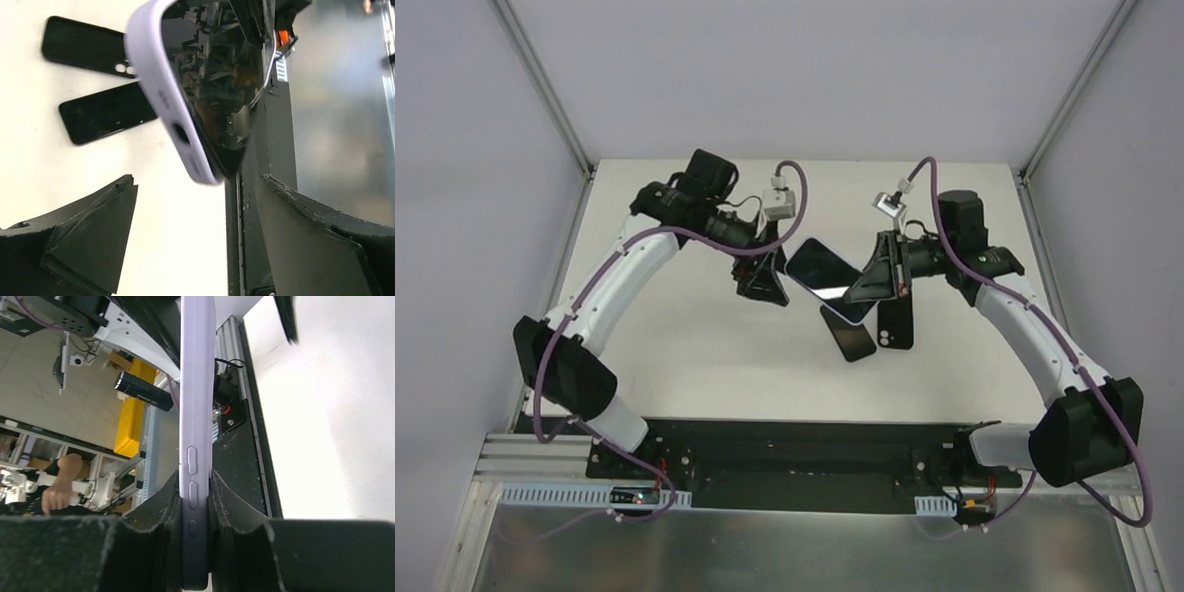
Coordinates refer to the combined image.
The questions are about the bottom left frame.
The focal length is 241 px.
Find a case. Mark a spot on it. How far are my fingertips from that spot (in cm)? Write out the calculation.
Where the fingertips would meet: pixel (196, 474), depth: about 14.9 cm
Case: pixel (195, 389), depth: about 9.3 cm
Ahead = object depth - fingertip depth = 9.3 - 14.9 = -5.6 cm
Right of the fingertips: about 0.0 cm
Down from the fingertips: about -4.0 cm
Straight-line distance = sqrt(ahead^2 + right^2 + down^2) = sqrt((-5.6)^2 + 0.0^2 + (-4.0)^2) = 6.9 cm
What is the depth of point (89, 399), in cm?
263.4
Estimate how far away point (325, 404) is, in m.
0.396
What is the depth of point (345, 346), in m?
0.399
